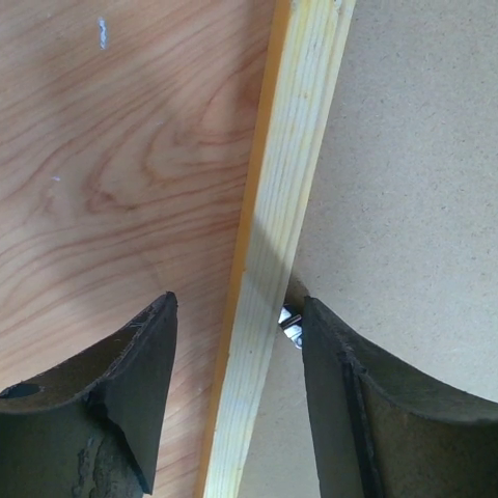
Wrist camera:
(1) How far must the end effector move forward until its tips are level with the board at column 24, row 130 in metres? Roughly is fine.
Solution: 0.02 metres.
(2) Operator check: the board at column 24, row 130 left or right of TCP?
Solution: Left.
